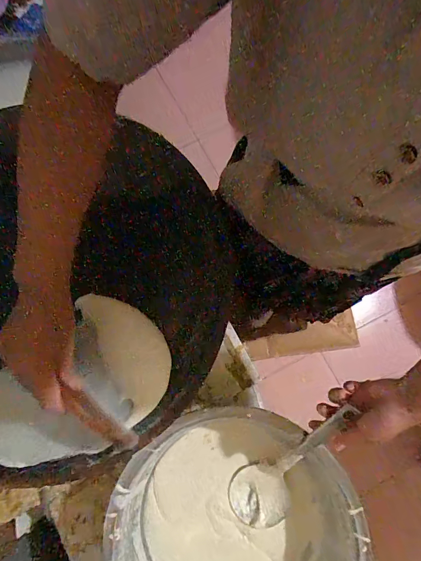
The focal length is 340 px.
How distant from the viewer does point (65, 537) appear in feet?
2.159

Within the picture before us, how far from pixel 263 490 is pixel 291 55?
0.709 m

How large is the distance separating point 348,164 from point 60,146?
418mm

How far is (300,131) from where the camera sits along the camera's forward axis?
384 mm

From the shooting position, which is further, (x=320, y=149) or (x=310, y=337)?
(x=310, y=337)

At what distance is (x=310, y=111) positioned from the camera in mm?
362

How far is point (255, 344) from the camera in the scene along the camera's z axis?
4.211 feet

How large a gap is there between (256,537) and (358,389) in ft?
1.335

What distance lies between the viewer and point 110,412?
426 mm

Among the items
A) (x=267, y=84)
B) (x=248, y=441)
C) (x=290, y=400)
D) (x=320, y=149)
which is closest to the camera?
(x=267, y=84)

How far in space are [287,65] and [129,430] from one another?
1.420ft

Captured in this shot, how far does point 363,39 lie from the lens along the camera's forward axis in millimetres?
303

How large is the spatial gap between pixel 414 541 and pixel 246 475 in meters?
1.125

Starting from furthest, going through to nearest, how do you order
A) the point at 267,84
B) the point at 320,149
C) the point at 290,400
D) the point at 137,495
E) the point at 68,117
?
1. the point at 290,400
2. the point at 137,495
3. the point at 68,117
4. the point at 320,149
5. the point at 267,84

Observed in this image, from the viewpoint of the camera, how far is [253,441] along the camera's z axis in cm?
68.1

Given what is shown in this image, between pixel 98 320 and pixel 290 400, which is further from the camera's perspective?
pixel 290 400

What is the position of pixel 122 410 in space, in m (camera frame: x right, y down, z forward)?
(-0.113, 0.168, 0.428)

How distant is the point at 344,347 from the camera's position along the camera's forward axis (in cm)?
132.7

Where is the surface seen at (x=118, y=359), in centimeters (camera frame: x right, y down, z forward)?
(-12.3, 10.5, 44.4)

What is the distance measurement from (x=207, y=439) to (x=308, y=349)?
73.6 cm

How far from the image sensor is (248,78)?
0.318 metres

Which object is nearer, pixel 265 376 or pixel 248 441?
pixel 248 441

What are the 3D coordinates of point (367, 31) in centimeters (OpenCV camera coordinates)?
(12.9, -20.6, 29.6)
